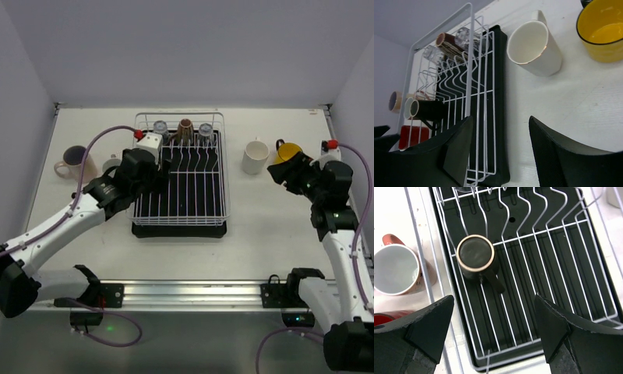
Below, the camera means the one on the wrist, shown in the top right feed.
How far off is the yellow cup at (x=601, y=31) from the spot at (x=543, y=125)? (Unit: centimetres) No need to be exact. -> around 28 centimetres
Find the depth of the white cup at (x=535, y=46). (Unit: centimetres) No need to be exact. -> around 32 centimetres
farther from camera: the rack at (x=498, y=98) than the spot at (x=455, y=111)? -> no
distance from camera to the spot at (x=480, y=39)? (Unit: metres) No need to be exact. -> around 0.39 metres
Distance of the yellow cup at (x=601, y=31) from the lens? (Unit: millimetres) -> around 289 millimetres
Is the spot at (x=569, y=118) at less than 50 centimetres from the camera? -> yes
